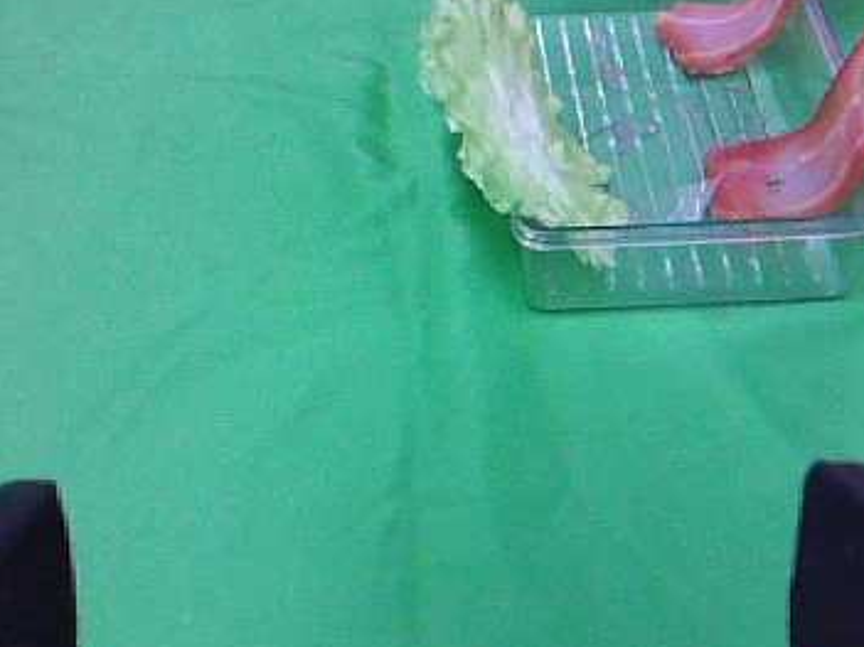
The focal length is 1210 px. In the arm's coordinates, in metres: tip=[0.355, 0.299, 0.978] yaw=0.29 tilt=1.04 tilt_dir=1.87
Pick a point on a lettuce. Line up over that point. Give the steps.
Lettuce: pixel (520, 156)
Going straight down, the gripper lands: below the image
Offset right in the image ≈ 0.035 m
Offset up in the image ≈ 0.238 m
Image right, in the arm's axes = (cos(yaw), sin(yaw)) = (cos(0.29), sin(0.29)) = (0.958, 0.286)
Image up, in the arm's axes = (-sin(yaw), cos(yaw)) = (-0.286, 0.958)
Move = offset right × image right + offset up × image up = 0.035 × (0.958, 0.286) + 0.238 × (-0.286, 0.958) = (-0.035, 0.238) m
Goal = tip + move = (0.355, 0.299) + (-0.035, 0.238) = (0.320, 0.537) m
Distance to move = √((-0.035)² + 0.238²) = 0.241 m
Already lined up (within 0.02 m)? 0.241 ≥ 0.02, so no
